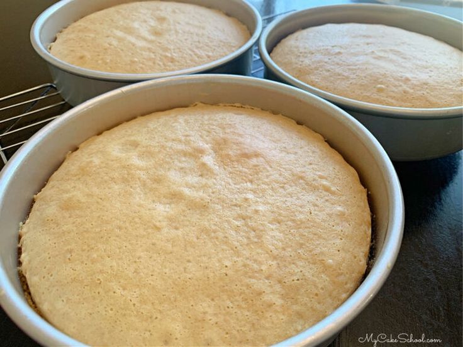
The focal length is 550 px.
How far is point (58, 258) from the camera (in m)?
0.372
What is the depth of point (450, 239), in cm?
48.6
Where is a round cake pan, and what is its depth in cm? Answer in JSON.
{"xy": [381, 119], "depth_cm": 45.9}
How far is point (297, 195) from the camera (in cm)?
40.3
